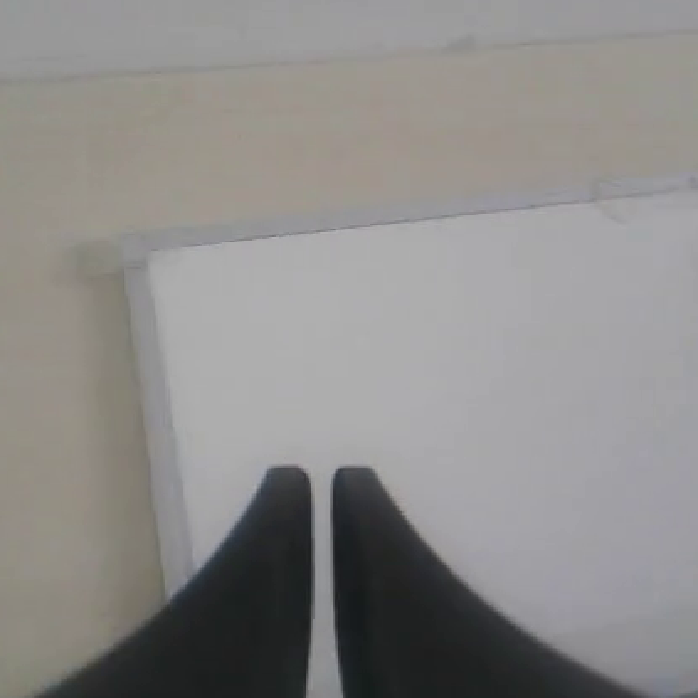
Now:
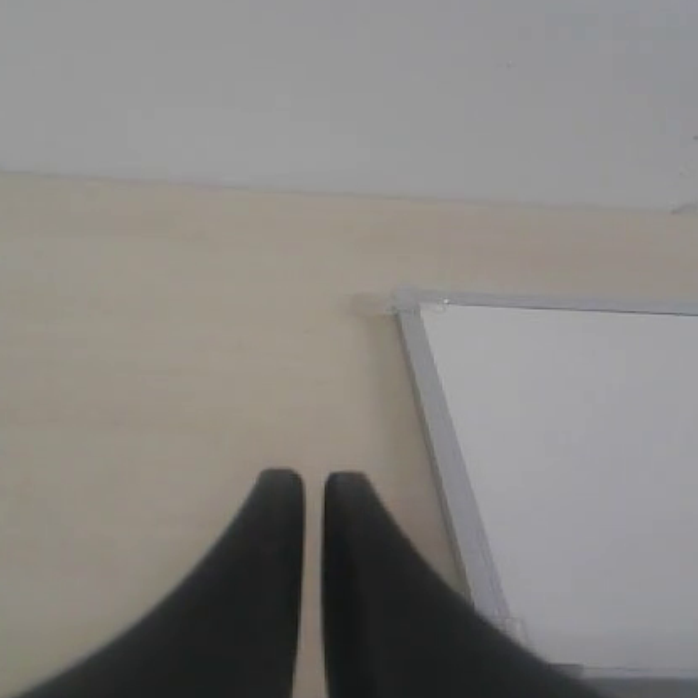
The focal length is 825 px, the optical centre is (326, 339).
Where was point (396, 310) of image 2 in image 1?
[121, 267]
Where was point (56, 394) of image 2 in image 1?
out of view
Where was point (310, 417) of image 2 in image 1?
[11, 446]
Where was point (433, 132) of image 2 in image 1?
[161, 1]
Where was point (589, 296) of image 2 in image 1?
[343, 205]
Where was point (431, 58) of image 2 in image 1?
out of view
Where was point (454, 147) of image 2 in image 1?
[192, 15]
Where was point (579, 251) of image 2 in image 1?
[341, 136]
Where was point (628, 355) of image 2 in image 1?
[372, 289]
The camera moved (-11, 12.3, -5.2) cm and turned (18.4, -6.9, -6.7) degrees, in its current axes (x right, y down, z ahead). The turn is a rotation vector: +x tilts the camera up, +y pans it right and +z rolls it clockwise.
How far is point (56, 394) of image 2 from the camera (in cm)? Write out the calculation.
Same point in image 1: out of view, so can't triangulate
Depth by eye: about 43.6 cm
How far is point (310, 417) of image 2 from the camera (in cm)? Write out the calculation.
Same point in image 1: (11, 446)
Lens distortion: small
With the camera's turn undone = (11, 446) rotated by (-18.4, 6.9, 6.7) degrees = (71, 691)
Shift in y = 691 - 417 = 274 px
Pixels from centre = 691 - 339 = 352 px
Depth = (focal length * move down - pixels from centre * move ahead) / shift = (825 * 12.3 - 352 * (-5.2)) / 274 = (10147.5 - (-1830.4)) / 274 = 11977.9 / 274 = 43.7 cm
